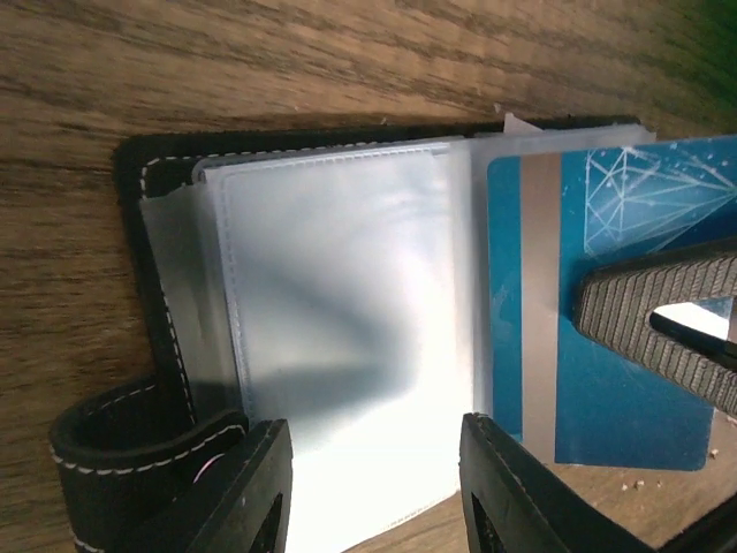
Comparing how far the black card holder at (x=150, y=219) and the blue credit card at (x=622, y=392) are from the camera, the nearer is the black card holder.
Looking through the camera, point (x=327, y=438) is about 4.1 inches away.
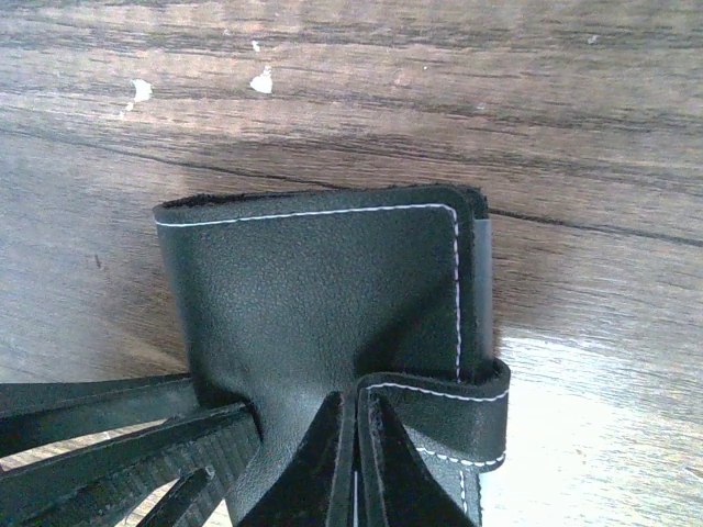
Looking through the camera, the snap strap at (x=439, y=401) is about 3.6 inches away.
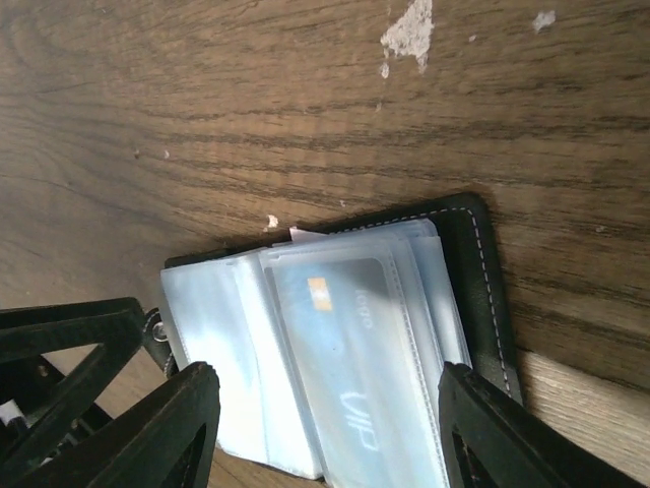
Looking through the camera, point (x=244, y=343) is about 6.2 inches away.
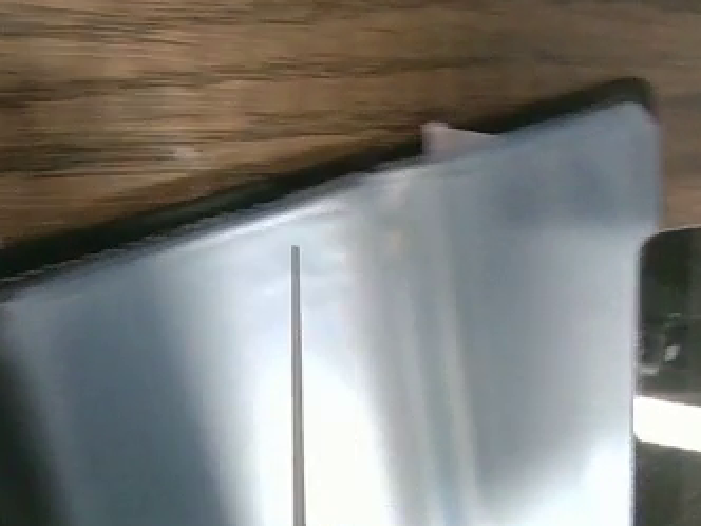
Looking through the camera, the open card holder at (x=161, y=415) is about 4.6 inches away.
